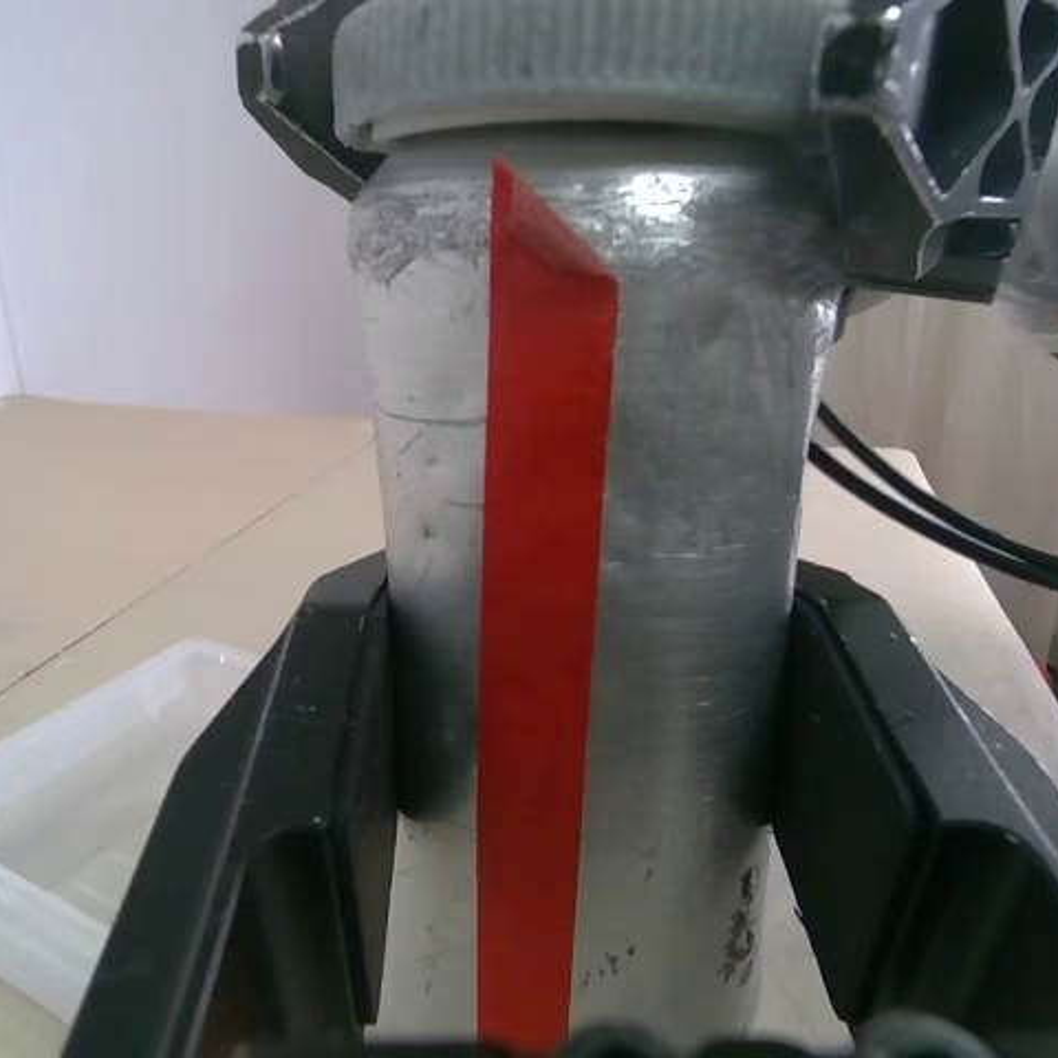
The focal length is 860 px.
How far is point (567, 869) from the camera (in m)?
0.08
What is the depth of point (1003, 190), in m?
0.07
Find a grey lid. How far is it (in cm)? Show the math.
Location: (419, 65)
Edge pixels: (333, 74), (812, 74)
Size in the image = 812 − 333 = 479 px
Actual size ≈ 3.7 cm
Depth = focal length × actual size ÷ size in the image = 860 × 3.7 ÷ 479 = 6.6 cm
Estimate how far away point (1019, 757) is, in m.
0.06
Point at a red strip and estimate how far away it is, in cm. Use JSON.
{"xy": [552, 287], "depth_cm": 6.2}
